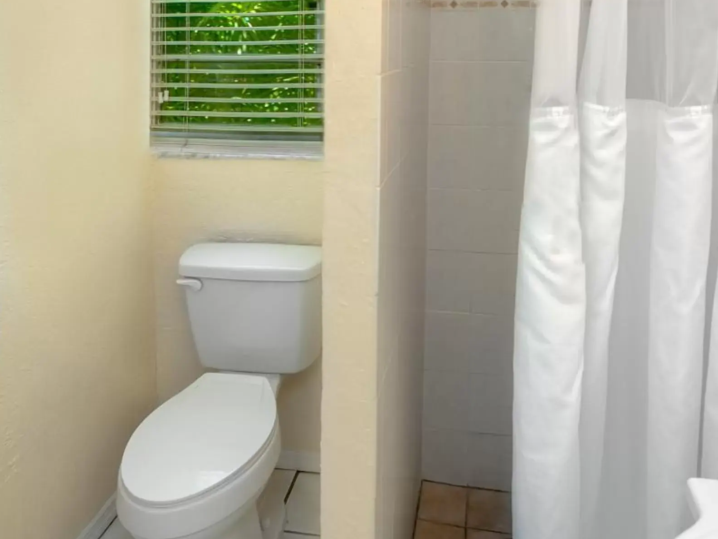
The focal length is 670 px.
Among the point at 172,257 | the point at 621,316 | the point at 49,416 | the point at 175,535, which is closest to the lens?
the point at 621,316

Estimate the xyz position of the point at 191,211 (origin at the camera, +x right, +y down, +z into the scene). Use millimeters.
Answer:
(-528, -196, 2292)

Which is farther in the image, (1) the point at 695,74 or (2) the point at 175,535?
(2) the point at 175,535

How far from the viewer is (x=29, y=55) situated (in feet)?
5.74

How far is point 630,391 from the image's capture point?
3.97 ft

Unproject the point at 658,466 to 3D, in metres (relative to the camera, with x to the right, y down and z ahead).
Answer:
(0.51, 0.33, 1.10)

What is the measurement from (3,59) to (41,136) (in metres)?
0.21

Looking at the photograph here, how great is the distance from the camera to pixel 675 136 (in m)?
0.97

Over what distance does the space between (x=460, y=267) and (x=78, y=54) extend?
47.5 inches

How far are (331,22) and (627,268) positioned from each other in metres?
0.67

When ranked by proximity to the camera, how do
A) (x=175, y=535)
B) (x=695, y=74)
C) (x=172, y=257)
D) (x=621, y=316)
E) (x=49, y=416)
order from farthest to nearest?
(x=172, y=257) → (x=49, y=416) → (x=175, y=535) → (x=621, y=316) → (x=695, y=74)

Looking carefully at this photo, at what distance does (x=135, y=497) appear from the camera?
1.66m

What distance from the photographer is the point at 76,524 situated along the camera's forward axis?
2128 mm

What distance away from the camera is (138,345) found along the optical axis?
234 cm

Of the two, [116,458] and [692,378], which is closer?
[692,378]

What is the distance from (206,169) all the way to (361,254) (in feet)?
3.97

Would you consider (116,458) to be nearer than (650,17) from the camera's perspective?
No

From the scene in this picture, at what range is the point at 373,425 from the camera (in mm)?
1250

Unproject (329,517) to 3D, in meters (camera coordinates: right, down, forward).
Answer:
(-0.05, 0.45, 1.31)

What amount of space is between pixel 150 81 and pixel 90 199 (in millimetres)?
470

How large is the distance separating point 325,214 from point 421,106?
65 cm

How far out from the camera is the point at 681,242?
100cm

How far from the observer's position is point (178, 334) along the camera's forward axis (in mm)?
2412
